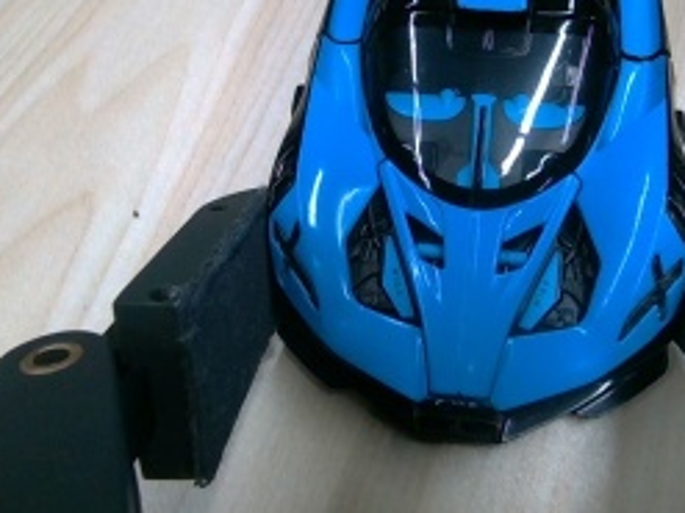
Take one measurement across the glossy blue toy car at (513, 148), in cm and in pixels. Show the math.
Physical size ≈ 5.9 cm
Edge pixels: (281, 148), (680, 148)
Size in the image = 680 - 281 = 399 px
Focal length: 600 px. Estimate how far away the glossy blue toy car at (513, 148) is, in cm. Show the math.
Distance from the camera = focal length · physical size / size in the image = 600 · 5.9 / 399 = 8.9 cm
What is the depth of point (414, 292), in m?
0.08
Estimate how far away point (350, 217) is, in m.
0.09
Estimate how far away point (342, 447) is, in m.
0.10
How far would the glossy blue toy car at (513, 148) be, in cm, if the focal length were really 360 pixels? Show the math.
Distance from the camera = focal length · physical size / size in the image = 360 · 5.9 / 399 = 5.3 cm
